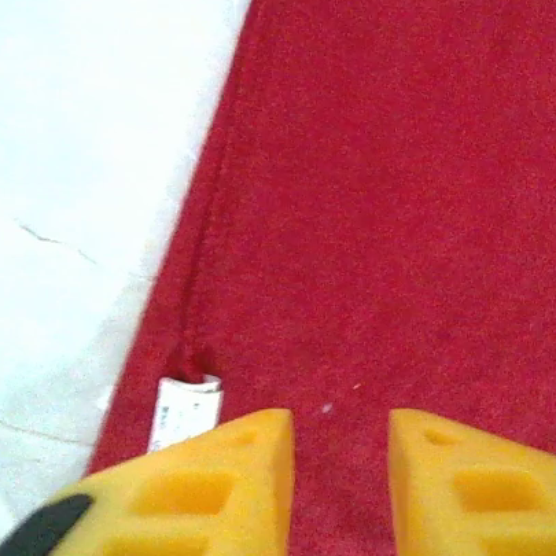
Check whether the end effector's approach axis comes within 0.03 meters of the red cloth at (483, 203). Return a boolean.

False

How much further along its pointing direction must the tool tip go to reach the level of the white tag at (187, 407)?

About 40 millimeters.

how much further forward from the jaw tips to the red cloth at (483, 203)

About 63 millimeters along the axis.

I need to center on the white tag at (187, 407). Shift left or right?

Left, I think.

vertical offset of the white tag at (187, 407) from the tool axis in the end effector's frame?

Shift 31 millimeters down.

